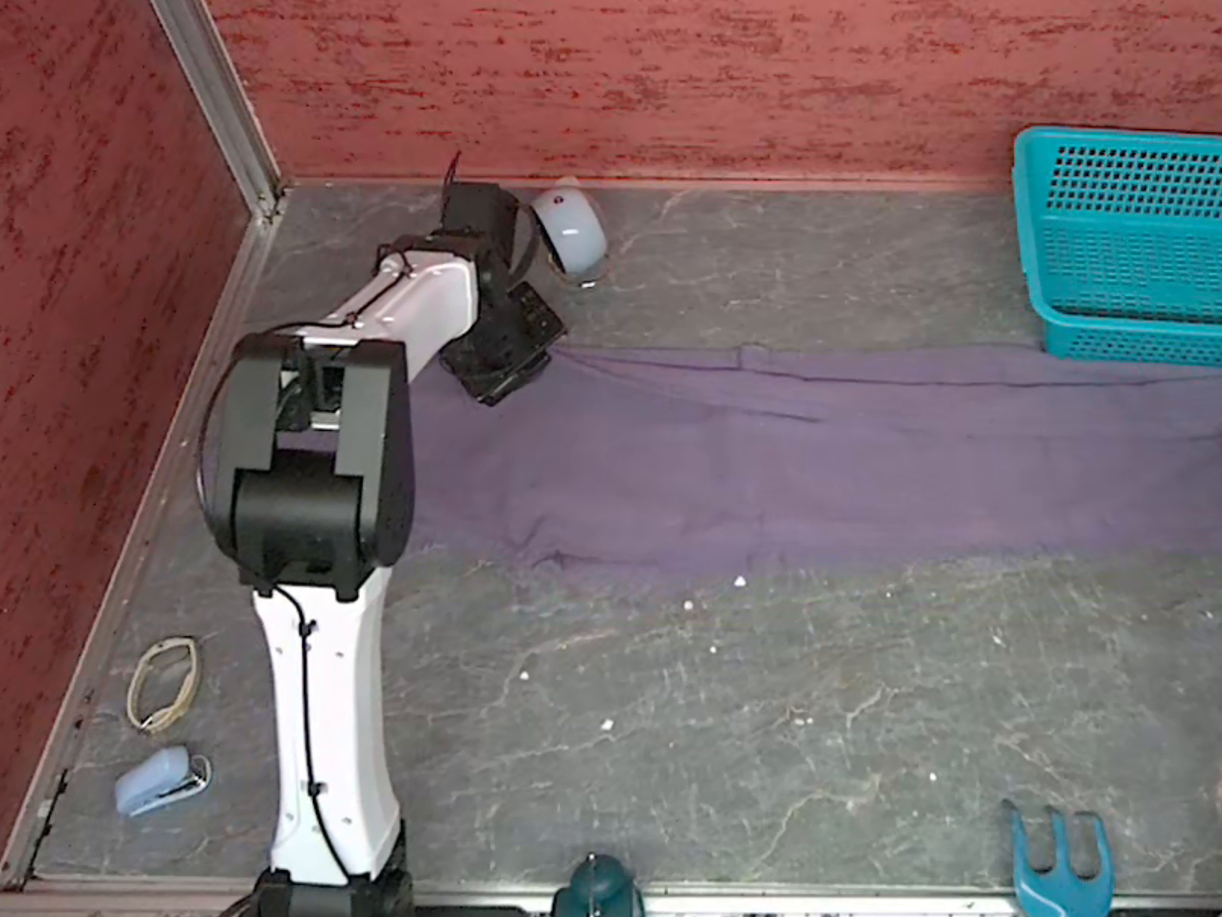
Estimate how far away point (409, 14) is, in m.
1.094
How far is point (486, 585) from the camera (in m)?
0.938
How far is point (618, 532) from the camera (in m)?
0.954
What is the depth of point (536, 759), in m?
0.849
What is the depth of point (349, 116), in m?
1.207
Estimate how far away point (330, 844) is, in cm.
64.0
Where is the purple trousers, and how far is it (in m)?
(606, 466), 0.995 m
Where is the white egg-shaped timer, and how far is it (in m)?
(574, 231), 1.098 m
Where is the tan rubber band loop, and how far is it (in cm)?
(158, 720), 84.5 cm
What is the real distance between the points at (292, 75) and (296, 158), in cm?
12.4
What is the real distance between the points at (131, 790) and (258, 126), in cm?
68.9
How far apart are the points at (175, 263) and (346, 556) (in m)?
0.639
